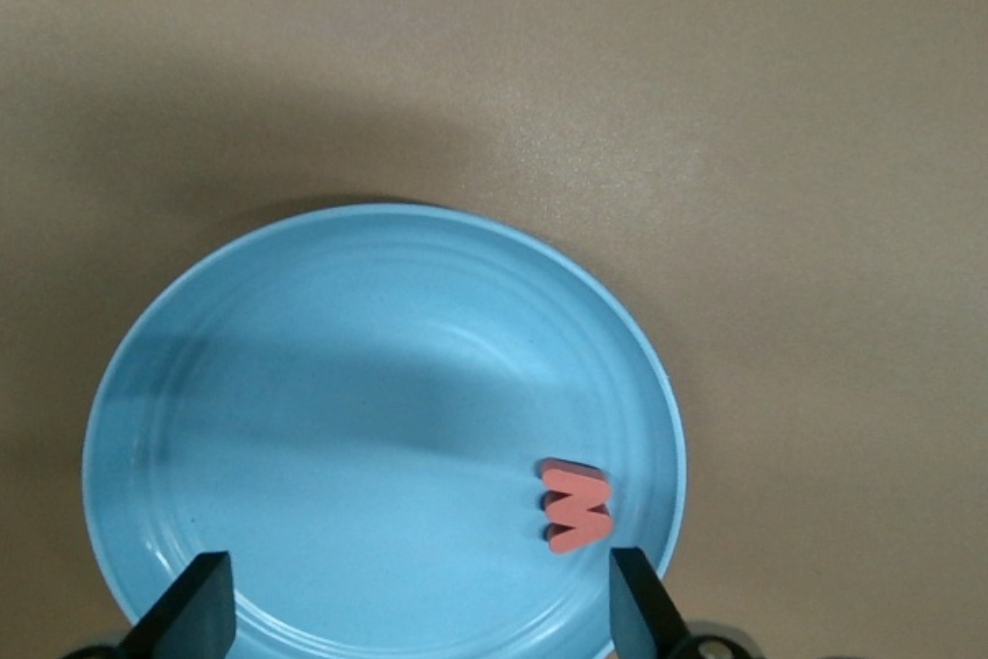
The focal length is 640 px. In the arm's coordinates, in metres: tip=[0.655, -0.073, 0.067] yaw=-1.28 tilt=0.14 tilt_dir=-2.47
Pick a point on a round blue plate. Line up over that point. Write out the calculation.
Round blue plate: pixel (344, 420)
Spot straight below the gripper: (422, 445)
Error right in the picture ≈ -0.027 m
Error up in the picture ≈ 0.010 m
Picture right, in the arm's axes = (cos(yaw), sin(yaw)) = (cos(-1.28), sin(-1.28)) = (0.287, -0.958)
Picture up, in the arm's axes = (-sin(yaw), cos(yaw)) = (0.958, 0.287)
Move = error right × picture right + error up × picture up = -0.027 × (0.287, -0.958) + 0.010 × (0.958, 0.287) = (0.002, 0.029) m
Goal = tip + move = (0.655, -0.073) + (0.002, 0.029) = (0.657, -0.044) m
Length of the move = √(0.002² + 0.029²) = 0.029 m
Lined up already (within 0.02 m)? 0.029 ≥ 0.02, so no
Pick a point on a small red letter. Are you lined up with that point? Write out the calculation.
Small red letter: pixel (573, 506)
Spot straight below the gripper: (422, 445)
Error right in the picture ≈ 0.054 m
Error up in the picture ≈ -0.022 m
Picture right, in the arm's axes = (cos(yaw), sin(yaw)) = (cos(-1.28), sin(-1.28)) = (0.287, -0.958)
Picture up, in the arm's axes = (-sin(yaw), cos(yaw)) = (0.958, 0.287)
Move = error right × picture right + error up × picture up = 0.054 × (0.287, -0.958) + (-0.022) × (0.958, 0.287) = (-0.006, -0.058) m
Goal = tip + move = (0.655, -0.073) + (-0.006, -0.058) = (0.649, -0.131) m
Length of the move = √((-0.006)² + (-0.058)²) = 0.058 m
Lined up (within 0.02 m)? 0.058 ≥ 0.02, so no
